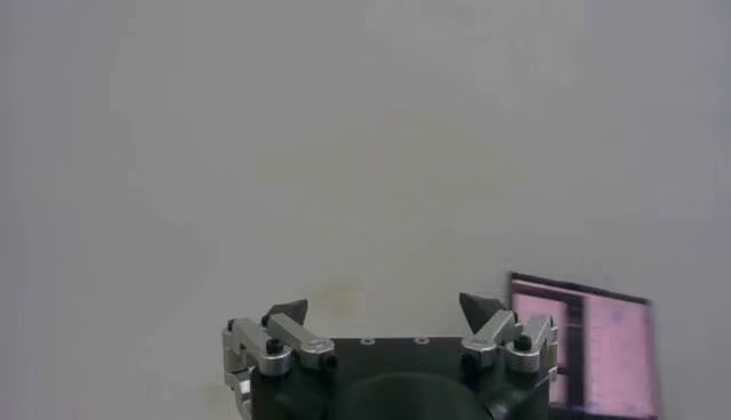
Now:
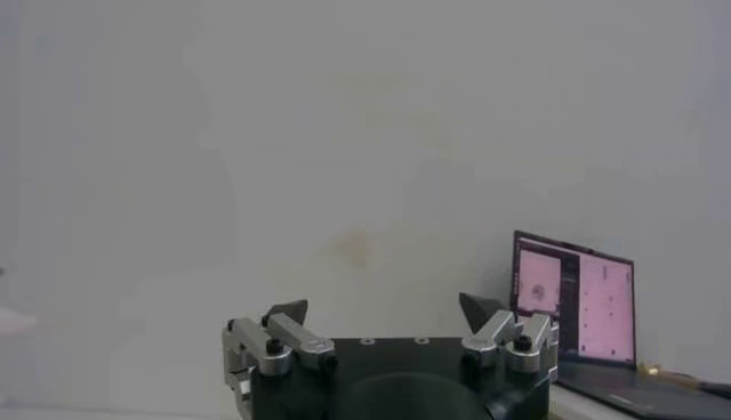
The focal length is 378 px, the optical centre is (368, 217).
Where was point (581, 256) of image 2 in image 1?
[588, 297]
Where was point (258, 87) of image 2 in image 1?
[228, 128]
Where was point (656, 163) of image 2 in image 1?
[673, 190]
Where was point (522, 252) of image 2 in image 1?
[519, 297]
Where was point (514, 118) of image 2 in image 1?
[508, 147]
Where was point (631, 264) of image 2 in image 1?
[646, 303]
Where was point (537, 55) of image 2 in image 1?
[532, 79]
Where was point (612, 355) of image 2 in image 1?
[628, 412]
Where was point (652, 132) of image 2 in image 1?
[667, 156]
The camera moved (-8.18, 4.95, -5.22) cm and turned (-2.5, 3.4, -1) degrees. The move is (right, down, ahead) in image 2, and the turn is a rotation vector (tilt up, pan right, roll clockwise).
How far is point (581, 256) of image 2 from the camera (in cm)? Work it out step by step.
Same point in image 1: (588, 297)
Lens distortion: small
With the camera's turn undone = (588, 297) rotated by (2.5, -3.4, 1) degrees = (556, 281)
Disparity in x = 556 - 581 = -25 px
Pixels from centre = 556 - 368 = 188 px
Depth = (focal length × move right - pixels from centre × move ahead) / disparity = (378 × (-8.18) - 188 × (-5.22)) / (-25) = (-3092.04 - (-981.36)) / (-25) = -2110.68 / (-25) = 84.4 cm
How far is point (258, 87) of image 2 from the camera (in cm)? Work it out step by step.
Same point in image 1: (228, 128)
Lens distortion: small
With the camera's turn undone = (228, 128) rotated by (2.5, -3.4, 1) degrees = (202, 105)
Disparity in x = 202 - 258 = -56 px
Pixels from centre = 202 - 368 = -166 px
Depth = (focal length × move right - pixels from centre × move ahead) / disparity = (378 × (-8.18) - (-166) × (-5.22)) / (-56) = (-3092.04 - 866.52) / (-56) = -3958.56 / (-56) = 70.7 cm
